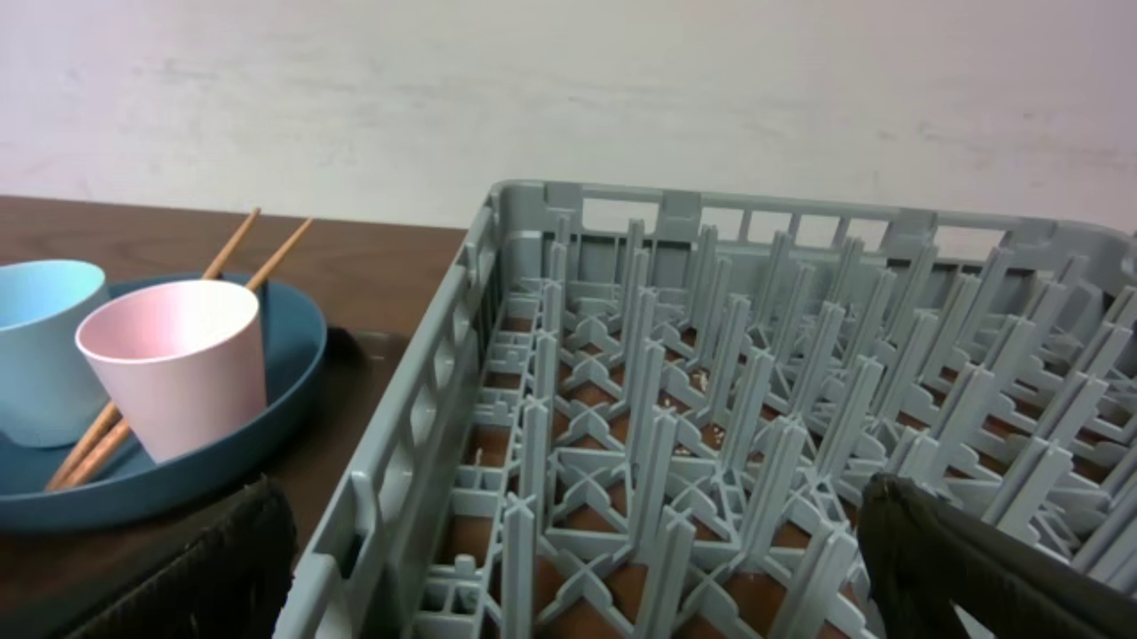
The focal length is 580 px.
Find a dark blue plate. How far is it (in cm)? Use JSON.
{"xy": [135, 489], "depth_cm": 24.9}
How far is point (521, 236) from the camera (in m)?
0.470
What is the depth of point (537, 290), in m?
0.472
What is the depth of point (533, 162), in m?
0.578
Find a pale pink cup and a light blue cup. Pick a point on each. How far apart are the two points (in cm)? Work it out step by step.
Pale pink cup: pixel (167, 339), depth ≈ 30.2 cm
Light blue cup: pixel (54, 290), depth ≈ 31.3 cm
Gap across the image ≈ 7.5 cm
Depth gap = 31.3 - 30.2 = 1.1 cm
Total distance = sqrt(gap across the image^2 + depth gap^2) = sqrt(7.5^2 + 1.1^2) = 7.6 cm
